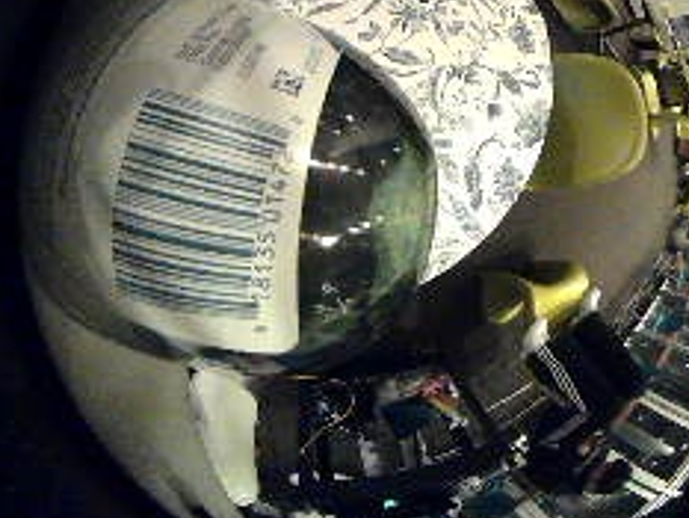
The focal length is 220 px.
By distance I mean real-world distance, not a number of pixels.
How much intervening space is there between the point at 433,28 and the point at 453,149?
0.680 feet

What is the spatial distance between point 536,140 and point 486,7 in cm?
28.2

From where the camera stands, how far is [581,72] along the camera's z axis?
0.743 feet

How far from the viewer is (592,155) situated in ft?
1.063

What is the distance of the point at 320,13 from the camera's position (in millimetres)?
207

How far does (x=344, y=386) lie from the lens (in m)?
1.087

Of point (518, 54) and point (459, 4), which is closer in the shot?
point (459, 4)

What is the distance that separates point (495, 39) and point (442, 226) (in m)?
0.354

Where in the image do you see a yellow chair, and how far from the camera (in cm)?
[595, 122], 27.0 cm

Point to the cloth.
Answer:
(409, 4)

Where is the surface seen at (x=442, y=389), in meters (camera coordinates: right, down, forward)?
(0.489, 0.786, 1.162)

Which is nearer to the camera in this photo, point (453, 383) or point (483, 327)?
point (453, 383)

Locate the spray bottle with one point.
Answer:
[217,182]

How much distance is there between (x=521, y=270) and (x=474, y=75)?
1.596 metres

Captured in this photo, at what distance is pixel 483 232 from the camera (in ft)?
1.065

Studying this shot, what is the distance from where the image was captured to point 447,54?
0.716 ft

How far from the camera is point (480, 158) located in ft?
0.914

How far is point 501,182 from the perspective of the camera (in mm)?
292

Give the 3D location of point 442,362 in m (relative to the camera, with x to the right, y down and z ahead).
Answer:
(0.560, 0.692, 1.315)

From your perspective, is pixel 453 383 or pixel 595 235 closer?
pixel 453 383
